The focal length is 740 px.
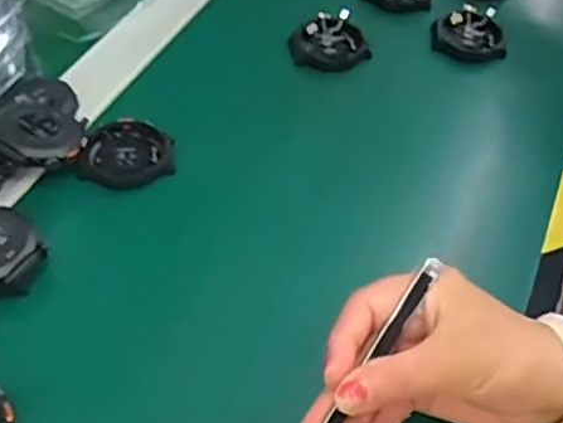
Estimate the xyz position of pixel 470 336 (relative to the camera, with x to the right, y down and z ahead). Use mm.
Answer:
(80, 53, 306)

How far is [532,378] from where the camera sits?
0.305 meters

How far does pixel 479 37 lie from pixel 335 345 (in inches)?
13.40

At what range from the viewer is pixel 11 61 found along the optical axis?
1.600ft

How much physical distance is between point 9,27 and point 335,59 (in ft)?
0.704

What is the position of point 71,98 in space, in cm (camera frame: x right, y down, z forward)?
(-13.0, -7.0, 47.7)

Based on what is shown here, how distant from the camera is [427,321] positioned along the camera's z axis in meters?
0.315

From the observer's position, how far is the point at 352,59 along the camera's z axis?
0.529m

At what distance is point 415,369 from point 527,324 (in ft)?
0.217

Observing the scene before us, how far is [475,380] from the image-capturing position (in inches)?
11.83

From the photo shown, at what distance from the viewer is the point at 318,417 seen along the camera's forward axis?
0.302 m

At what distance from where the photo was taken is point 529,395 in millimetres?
308

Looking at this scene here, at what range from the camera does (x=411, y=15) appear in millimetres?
582

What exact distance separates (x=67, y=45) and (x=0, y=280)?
22.5 cm

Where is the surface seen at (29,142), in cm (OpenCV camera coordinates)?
(-13.9, -3.8, 42.8)

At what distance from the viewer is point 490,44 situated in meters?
0.548

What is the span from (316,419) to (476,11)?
386 mm
